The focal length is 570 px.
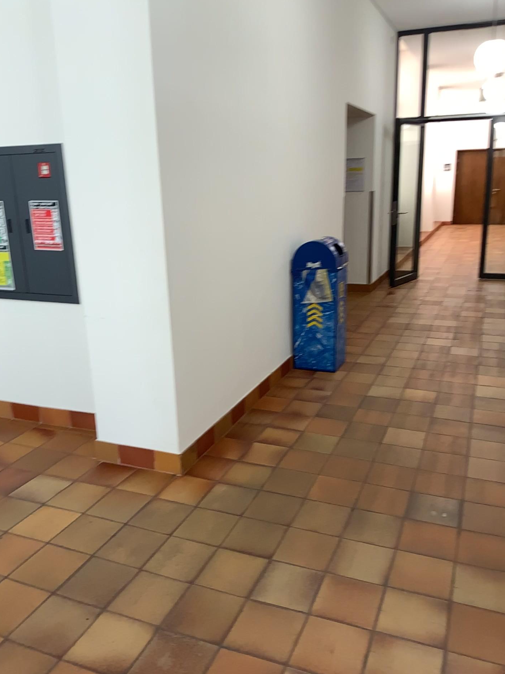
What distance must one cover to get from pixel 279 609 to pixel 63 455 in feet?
5.88

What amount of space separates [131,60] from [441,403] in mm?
2913

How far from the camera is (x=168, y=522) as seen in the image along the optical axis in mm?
2746

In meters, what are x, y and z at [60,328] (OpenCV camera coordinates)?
(-1.26, -0.06, 3.78)

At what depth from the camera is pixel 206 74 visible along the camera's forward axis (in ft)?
10.1

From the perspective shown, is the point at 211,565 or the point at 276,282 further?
the point at 276,282

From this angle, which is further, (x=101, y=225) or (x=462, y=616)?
(x=101, y=225)

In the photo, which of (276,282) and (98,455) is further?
(276,282)

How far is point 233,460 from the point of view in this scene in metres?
3.31

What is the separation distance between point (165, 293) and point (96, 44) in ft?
4.06

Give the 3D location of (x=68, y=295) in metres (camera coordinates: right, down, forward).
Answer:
(-1.18, -0.26, 3.69)

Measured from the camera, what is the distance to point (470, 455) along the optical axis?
3290mm

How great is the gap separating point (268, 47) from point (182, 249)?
176 cm

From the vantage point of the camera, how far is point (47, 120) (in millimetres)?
3405

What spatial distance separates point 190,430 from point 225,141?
169 centimetres

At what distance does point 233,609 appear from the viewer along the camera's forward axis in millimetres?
2199

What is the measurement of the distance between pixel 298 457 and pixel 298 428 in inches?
15.5

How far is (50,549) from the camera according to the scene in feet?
8.40

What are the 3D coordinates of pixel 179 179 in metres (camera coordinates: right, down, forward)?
(-0.37, -0.81, 2.93)

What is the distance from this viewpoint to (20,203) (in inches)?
142

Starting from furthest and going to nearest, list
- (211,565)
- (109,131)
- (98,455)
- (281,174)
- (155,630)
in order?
1. (281,174)
2. (98,455)
3. (109,131)
4. (211,565)
5. (155,630)

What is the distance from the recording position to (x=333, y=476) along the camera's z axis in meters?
3.12

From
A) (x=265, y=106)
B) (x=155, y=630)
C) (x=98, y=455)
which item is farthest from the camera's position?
(x=265, y=106)
